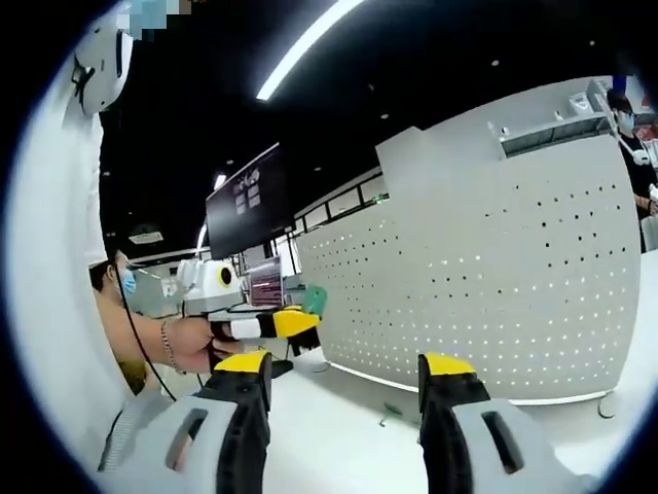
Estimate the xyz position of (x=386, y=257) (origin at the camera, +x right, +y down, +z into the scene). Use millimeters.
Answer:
(78, 9, 374)

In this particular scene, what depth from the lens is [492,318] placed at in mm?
243

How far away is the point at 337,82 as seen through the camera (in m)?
1.86

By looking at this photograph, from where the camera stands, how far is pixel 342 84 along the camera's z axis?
1.90m

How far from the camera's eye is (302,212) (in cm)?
531.9

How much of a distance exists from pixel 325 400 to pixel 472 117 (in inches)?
122.89

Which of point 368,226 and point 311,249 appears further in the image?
point 311,249

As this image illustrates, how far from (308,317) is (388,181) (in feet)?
10.18

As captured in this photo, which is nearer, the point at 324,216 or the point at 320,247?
the point at 320,247

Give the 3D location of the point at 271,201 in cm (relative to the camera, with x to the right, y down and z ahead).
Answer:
(-25.3, -18.9, 75.2)

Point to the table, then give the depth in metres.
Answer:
(339,432), 0.283 metres

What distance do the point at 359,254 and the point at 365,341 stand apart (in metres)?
0.19

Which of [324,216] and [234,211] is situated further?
[324,216]

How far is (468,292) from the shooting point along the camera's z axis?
270mm

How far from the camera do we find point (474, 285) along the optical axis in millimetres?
262

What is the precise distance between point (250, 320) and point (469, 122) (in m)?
3.08

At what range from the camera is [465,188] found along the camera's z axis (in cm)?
25.3

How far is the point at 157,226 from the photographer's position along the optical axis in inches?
149.63
